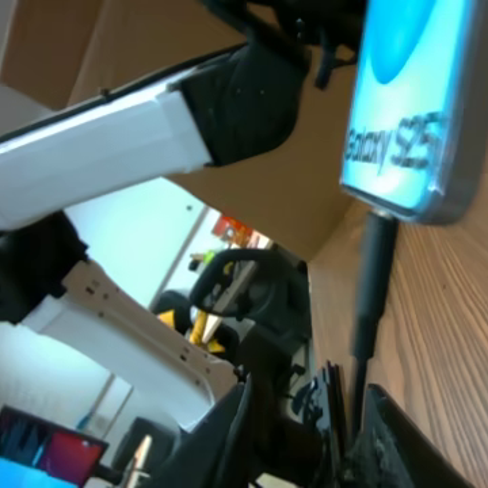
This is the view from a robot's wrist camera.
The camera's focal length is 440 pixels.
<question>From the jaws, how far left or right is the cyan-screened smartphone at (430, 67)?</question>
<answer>right by 1.9 cm</answer>
